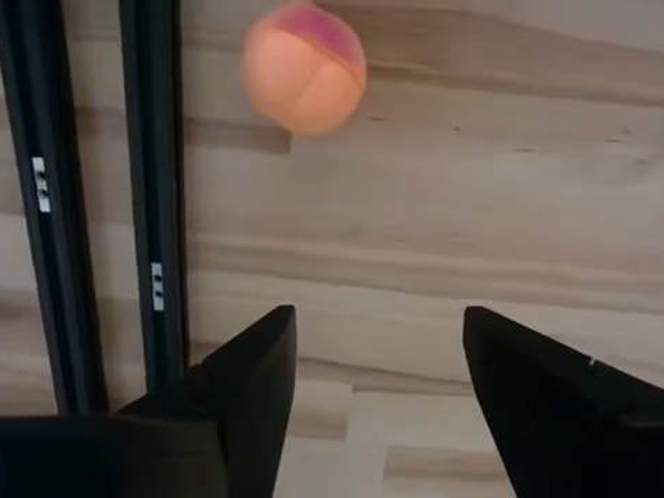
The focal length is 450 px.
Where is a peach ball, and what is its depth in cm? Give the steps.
Position in the image: (305, 68)
Edge pixels: (248, 34), (359, 102)
Span in pixels = √((359 - 248)² + (102 - 34)²) = 130 px
Physical span ≈ 5.2 cm
Distance = focal length × physical span / span in pixels = 450 × 5.2 / 130 = 18.0 cm
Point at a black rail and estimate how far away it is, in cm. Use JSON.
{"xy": [42, 208], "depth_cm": 22.8}
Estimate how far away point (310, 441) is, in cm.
30.2
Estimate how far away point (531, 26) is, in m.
0.210
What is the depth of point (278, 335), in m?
0.086
